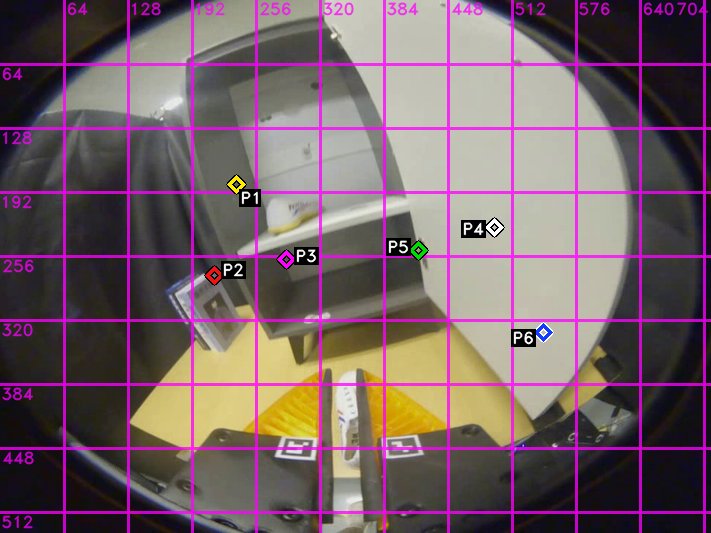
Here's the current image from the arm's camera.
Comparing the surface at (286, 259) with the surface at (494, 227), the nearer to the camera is the surface at (494, 227).
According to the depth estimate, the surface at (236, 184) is 0.472 meters from the camera.
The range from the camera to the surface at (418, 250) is 0.418 meters.
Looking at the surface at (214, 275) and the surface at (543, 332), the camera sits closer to the surface at (543, 332).
